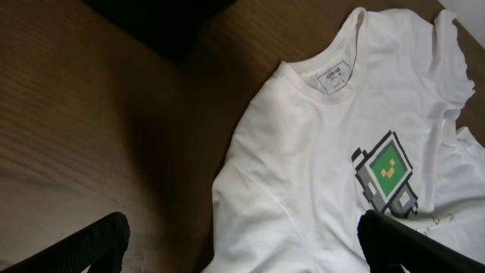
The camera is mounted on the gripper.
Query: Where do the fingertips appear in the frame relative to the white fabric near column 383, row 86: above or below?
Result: below
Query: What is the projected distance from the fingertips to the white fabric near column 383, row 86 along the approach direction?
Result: about 0.304 metres
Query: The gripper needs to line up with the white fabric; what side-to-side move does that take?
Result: right 0.214 metres
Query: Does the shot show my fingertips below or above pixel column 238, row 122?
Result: below
